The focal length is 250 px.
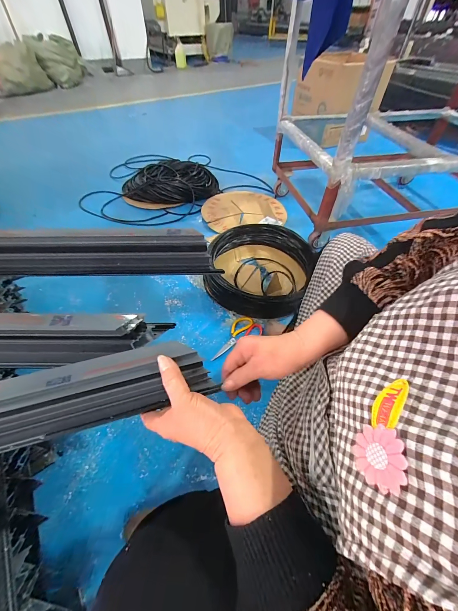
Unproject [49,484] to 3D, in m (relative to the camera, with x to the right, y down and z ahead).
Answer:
(-0.442, 0.440, 0.610)

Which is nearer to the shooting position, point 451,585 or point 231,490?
point 451,585

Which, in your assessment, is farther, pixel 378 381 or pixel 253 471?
pixel 253 471

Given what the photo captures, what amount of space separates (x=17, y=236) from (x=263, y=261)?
871 mm

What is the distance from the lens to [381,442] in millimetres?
162

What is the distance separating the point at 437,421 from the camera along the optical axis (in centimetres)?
15.4

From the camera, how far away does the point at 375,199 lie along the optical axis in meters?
1.432

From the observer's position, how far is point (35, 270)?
453mm

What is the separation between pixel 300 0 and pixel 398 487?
1.384 m

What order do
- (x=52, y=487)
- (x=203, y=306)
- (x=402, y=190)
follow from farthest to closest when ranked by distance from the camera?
1. (x=402, y=190)
2. (x=203, y=306)
3. (x=52, y=487)

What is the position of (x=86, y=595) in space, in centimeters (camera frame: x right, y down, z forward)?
(-28.7, 58.6, 49.9)

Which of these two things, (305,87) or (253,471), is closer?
(253,471)

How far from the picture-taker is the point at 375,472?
161 mm

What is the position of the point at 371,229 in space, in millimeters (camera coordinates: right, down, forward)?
(722, -387, 1257)

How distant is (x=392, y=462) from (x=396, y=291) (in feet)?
0.701

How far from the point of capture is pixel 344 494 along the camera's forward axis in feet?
0.614

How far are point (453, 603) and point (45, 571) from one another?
0.768m

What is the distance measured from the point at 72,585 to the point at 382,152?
2210mm

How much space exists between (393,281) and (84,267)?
1.621ft

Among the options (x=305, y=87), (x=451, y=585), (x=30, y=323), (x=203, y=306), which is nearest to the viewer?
(x=451, y=585)

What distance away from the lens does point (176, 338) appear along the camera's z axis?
0.876 metres

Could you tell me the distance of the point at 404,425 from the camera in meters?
0.161

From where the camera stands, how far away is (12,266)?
452mm
